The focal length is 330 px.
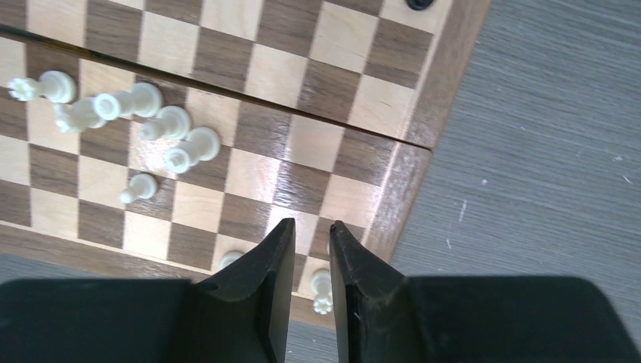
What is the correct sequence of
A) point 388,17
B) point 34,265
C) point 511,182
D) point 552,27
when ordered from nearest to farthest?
point 388,17 < point 552,27 < point 511,182 < point 34,265

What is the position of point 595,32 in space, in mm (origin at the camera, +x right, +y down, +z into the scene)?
(167, -91, 194)

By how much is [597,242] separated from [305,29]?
0.827 feet

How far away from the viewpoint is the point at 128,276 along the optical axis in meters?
0.228

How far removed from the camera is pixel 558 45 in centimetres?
19.6

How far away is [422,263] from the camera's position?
9.63 inches

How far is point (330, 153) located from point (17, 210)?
209 millimetres

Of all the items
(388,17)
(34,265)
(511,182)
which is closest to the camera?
(388,17)

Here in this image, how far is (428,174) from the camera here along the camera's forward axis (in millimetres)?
223

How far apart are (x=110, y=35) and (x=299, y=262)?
0.172 metres

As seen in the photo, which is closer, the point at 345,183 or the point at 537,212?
the point at 345,183

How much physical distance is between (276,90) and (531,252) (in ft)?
0.708

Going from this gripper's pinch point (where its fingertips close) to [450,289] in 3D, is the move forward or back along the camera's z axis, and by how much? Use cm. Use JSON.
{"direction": "back", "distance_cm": 11.6}

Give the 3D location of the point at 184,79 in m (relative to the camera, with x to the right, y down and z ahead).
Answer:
(-0.077, -0.062, 0.190)

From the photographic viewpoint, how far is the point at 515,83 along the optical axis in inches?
8.00

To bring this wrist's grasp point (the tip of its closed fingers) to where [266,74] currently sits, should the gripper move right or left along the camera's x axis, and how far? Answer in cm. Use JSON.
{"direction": "left", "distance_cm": 2.5}

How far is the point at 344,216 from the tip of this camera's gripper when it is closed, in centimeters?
6.1

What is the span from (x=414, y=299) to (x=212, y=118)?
6.99 inches

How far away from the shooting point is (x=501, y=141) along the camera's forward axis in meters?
0.215

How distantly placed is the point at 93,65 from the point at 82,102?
2.2 centimetres

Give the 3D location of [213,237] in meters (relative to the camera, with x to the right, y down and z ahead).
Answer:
(-0.068, 0.034, 0.215)

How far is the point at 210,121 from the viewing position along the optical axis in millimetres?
190

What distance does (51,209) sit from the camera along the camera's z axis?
0.212m

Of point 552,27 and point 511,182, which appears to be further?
point 511,182

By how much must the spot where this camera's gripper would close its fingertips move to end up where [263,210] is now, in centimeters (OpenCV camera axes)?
(-3.1, -0.2, 5.8)

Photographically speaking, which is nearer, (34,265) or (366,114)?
(366,114)

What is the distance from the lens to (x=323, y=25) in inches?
6.81
